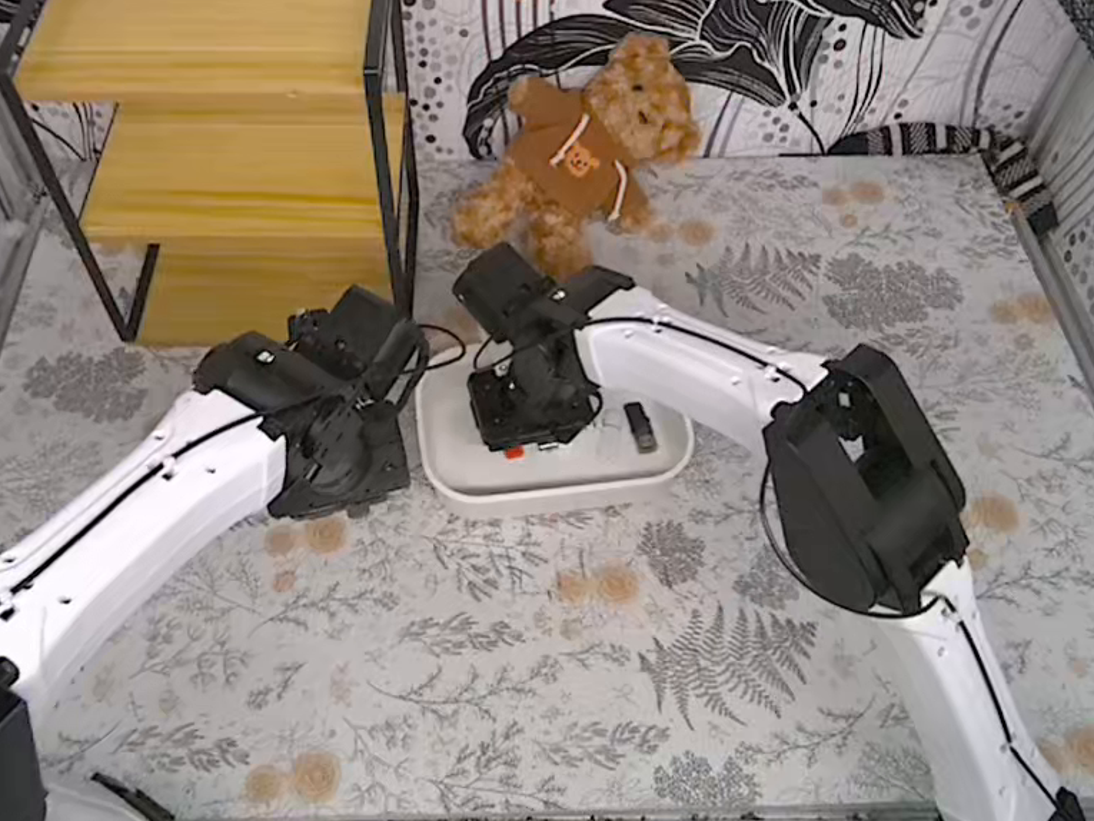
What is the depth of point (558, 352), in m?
0.756
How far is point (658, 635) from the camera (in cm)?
88.4
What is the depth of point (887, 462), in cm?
60.8
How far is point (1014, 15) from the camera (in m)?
1.128
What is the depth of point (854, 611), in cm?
60.0
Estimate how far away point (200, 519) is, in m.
0.531
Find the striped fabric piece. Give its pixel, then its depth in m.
(1010, 156), 1.234 m
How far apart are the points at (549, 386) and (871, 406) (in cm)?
29.1
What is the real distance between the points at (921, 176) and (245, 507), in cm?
96.5
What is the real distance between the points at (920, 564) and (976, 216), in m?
0.692
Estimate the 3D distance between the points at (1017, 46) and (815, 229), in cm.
29.8
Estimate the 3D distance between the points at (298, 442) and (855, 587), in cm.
31.7
